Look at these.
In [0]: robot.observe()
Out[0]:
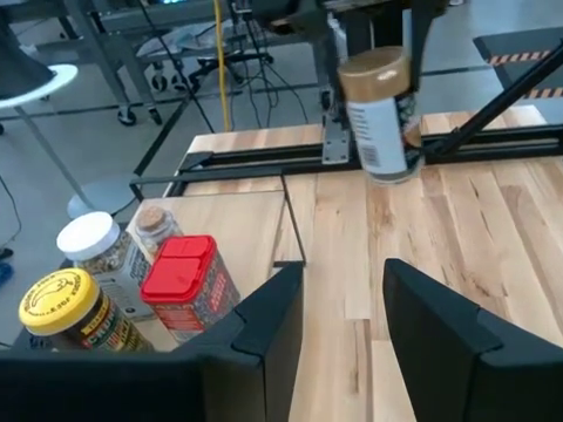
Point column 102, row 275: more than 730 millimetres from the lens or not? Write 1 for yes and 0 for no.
0
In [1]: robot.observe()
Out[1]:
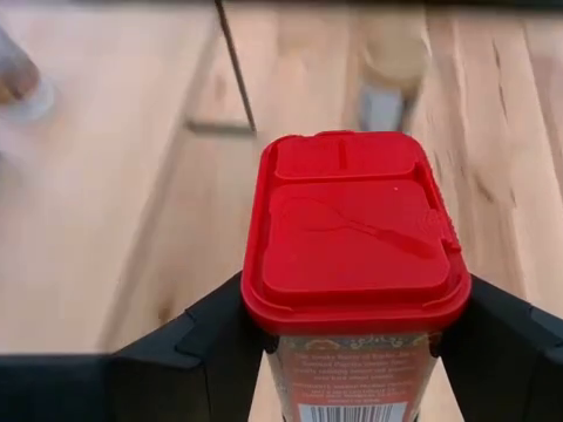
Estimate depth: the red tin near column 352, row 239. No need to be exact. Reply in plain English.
In this image, the depth of the red tin near column 352, row 239 is roughly 77 millimetres.
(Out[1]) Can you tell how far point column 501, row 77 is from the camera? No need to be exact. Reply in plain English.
In camera coordinates, point column 501, row 77 has a depth of 431 millimetres.
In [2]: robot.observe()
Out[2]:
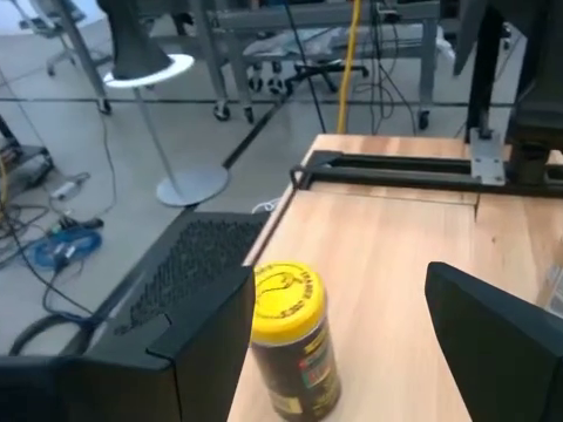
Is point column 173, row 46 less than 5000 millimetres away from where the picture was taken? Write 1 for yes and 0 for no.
1
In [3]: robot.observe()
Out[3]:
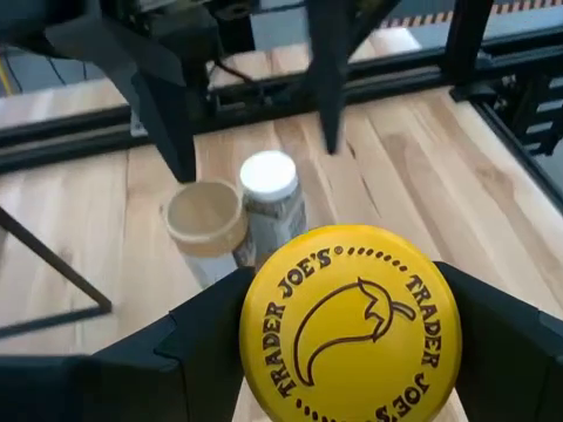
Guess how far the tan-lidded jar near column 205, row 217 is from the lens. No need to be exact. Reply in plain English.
From the viewpoint of this photo, the tan-lidded jar near column 205, row 217 is 291 millimetres away.
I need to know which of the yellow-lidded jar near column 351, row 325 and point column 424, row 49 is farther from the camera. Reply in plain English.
Between the yellow-lidded jar near column 351, row 325 and point column 424, row 49, the more distant from the lens is point column 424, row 49.
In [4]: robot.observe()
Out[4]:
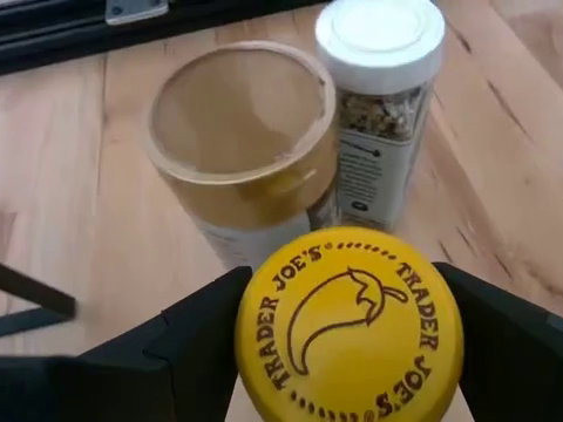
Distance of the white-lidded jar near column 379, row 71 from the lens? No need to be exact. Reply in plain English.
The z-distance from the camera to the white-lidded jar near column 379, row 71 is 120 millimetres.
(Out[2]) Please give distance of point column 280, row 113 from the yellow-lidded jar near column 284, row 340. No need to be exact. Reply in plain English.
Point column 280, row 113 and the yellow-lidded jar near column 284, row 340 are 2659 millimetres apart.
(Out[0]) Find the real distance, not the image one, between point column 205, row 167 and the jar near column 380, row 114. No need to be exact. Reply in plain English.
The Euclidean distance from point column 205, row 167 to the jar near column 380, row 114 measures 556 millimetres.
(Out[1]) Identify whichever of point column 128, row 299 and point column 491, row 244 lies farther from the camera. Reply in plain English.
Depth comparison of point column 128, row 299 and point column 491, row 244: the farther is point column 491, row 244.
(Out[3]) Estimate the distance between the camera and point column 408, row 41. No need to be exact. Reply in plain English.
The depth of point column 408, row 41 is 602 millimetres.
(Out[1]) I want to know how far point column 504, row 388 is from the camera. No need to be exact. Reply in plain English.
Point column 504, row 388 has a depth from the camera of 63 millimetres.
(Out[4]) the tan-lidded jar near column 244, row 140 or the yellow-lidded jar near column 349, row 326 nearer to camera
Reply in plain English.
Of the tan-lidded jar near column 244, row 140 and the yellow-lidded jar near column 349, row 326, the one in front from the camera's view is the yellow-lidded jar.
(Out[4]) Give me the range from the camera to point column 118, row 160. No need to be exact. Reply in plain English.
In camera coordinates, point column 118, row 160 has a depth of 265 millimetres.
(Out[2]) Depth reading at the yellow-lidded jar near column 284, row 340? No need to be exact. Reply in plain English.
The photo places the yellow-lidded jar near column 284, row 340 at a depth of 184 millimetres.
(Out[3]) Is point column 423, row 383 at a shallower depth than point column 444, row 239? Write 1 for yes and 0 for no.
1
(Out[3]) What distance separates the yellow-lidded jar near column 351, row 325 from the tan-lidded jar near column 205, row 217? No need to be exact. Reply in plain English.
As the crow flies, the yellow-lidded jar near column 351, row 325 to the tan-lidded jar near column 205, row 217 is 228 millimetres.
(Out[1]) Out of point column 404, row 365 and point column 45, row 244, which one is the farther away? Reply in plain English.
Of the two, point column 404, row 365 and point column 45, row 244, the farther is point column 45, row 244.
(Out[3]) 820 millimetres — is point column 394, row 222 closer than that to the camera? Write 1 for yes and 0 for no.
1
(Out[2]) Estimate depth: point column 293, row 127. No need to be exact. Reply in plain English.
Point column 293, row 127 appears at a camera distance of 2529 millimetres.
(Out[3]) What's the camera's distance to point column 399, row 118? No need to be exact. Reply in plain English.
The estimated depth of point column 399, row 118 from the camera is 492 millimetres.
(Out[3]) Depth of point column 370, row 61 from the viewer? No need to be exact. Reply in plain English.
From the look of it, point column 370, row 61 is 552 millimetres from the camera.
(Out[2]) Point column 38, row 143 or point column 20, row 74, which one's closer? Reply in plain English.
Of point column 20, row 74 and point column 38, row 143, the one in front from the camera's view is point column 38, row 143.
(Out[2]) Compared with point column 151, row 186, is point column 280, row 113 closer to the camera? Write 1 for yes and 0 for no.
0
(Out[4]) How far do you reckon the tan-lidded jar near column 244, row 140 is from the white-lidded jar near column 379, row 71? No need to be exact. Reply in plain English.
The white-lidded jar near column 379, row 71 lies at a distance from the tan-lidded jar near column 244, row 140 of about 50 millimetres.
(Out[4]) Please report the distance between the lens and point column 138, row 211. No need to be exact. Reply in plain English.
The distance from the camera to point column 138, row 211 is 239 millimetres.
